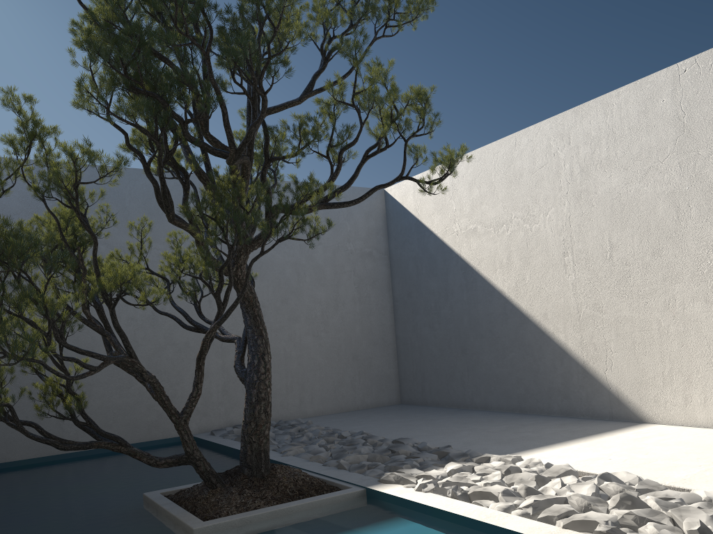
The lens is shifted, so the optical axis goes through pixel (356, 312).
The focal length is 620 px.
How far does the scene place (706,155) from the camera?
4504 millimetres

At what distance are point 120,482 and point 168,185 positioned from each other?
3230mm

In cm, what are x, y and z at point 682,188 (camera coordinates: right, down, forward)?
(247, -94, 466)

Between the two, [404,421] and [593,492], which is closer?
[593,492]

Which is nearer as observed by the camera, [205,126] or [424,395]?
[205,126]

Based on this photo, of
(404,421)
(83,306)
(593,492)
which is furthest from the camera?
(404,421)

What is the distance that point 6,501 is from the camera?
408 cm

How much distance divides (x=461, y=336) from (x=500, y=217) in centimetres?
137

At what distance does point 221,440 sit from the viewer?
19.0ft

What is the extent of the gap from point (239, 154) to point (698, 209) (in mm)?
3515

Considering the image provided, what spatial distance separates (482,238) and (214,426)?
11.3 ft

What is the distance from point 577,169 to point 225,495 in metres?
4.06

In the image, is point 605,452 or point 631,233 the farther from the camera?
point 631,233

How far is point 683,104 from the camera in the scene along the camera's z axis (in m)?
4.63

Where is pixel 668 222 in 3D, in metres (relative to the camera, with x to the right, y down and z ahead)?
(2.41, -0.69, 4.77)

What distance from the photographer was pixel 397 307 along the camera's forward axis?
776cm

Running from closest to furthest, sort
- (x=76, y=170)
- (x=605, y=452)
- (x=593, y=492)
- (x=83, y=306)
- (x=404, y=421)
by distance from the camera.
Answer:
(x=76, y=170), (x=593, y=492), (x=83, y=306), (x=605, y=452), (x=404, y=421)

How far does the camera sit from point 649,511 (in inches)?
101

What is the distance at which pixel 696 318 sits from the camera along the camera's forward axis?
4609mm

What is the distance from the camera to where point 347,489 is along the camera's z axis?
3542 mm

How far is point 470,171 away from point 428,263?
1190mm

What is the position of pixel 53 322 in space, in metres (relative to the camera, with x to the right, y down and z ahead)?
(-1.14, 0.04, 2.33)

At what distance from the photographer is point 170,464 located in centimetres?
340
